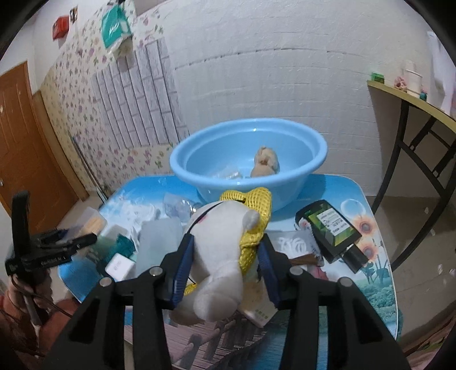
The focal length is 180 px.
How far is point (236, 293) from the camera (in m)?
0.08
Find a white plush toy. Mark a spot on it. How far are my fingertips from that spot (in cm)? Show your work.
Where the fingertips would meet: pixel (227, 240), depth ≈ 12.9 cm
White plush toy: pixel (231, 225), depth ≈ 12.1 cm
Forward = object depth - fingertip depth = 12.1 - 12.9 = -0.8 cm
Right of the fingertips ≈ 0.3 cm
Down from the fingertips ≈ -1.3 cm
Distance = √(forward² + right² + down²) = √((-0.8)² + 0.3² + (-1.3)²) = 1.6 cm
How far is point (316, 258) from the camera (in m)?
0.14
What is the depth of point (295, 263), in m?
0.14
